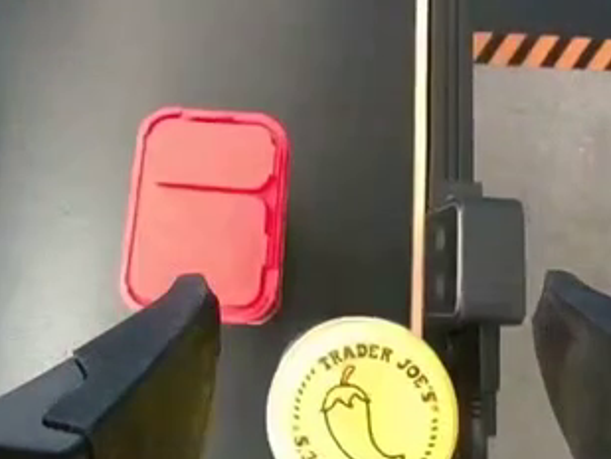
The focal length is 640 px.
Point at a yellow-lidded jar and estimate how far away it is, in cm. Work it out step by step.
Location: (362, 416)
Edges: (265, 417), (457, 417)
Apparent span = 457 - 265 = 192 px
True span: about 4.8 cm
Depth = focal length * true span / apparent span = 640 * 4.8 / 192 = 16.0 cm
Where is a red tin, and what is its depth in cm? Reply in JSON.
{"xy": [206, 210], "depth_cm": 19.3}
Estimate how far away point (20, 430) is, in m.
0.06
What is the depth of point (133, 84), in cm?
28.5
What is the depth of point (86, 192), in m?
0.27
